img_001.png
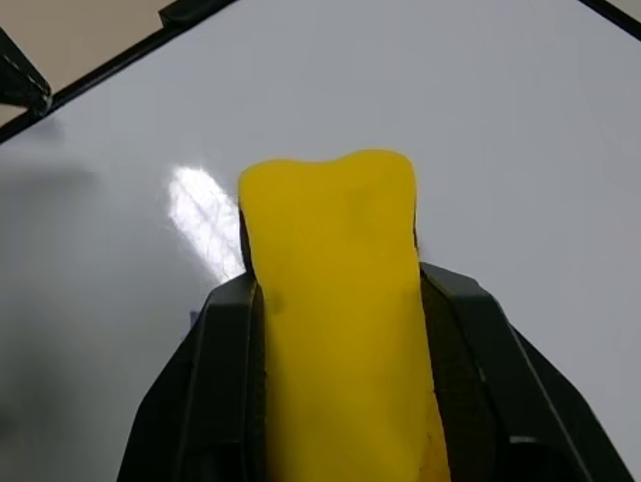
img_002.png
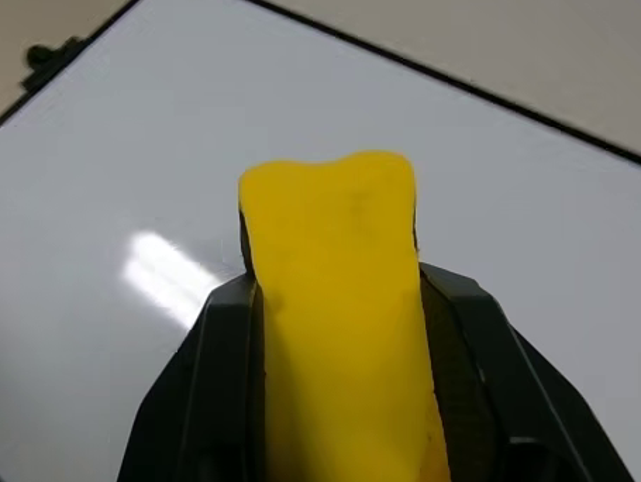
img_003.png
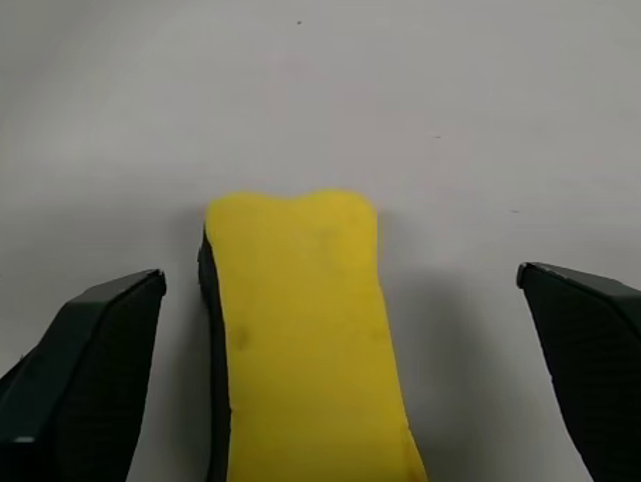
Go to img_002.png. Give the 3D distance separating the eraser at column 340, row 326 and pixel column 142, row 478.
4.1cm
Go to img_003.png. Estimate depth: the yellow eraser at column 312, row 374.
9.4cm
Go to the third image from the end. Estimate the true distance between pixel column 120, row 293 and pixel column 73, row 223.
2.1cm
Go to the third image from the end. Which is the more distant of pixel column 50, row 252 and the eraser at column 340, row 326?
pixel column 50, row 252
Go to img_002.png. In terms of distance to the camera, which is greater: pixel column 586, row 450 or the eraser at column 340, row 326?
the eraser at column 340, row 326
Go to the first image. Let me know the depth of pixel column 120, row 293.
11.7cm
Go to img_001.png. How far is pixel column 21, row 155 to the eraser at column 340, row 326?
9.2cm
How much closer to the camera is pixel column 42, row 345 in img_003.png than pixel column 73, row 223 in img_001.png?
5.7cm
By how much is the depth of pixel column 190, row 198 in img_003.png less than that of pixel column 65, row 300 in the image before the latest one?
4.5cm
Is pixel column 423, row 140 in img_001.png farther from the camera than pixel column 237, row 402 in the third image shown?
yes
